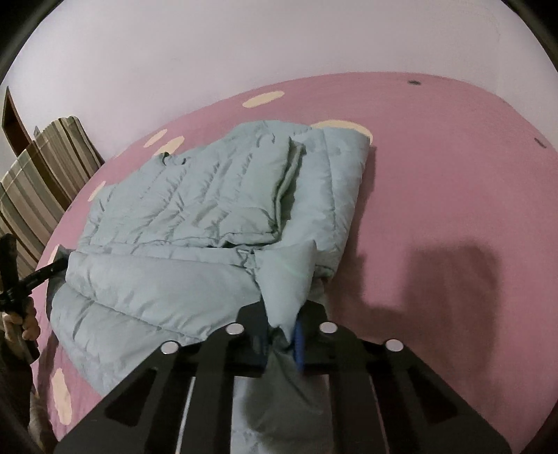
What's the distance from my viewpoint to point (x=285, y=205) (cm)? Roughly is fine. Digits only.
16
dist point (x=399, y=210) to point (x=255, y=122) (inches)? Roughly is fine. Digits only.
10
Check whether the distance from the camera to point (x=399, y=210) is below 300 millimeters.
yes
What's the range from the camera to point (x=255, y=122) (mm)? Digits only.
302
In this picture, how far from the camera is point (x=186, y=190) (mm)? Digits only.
223
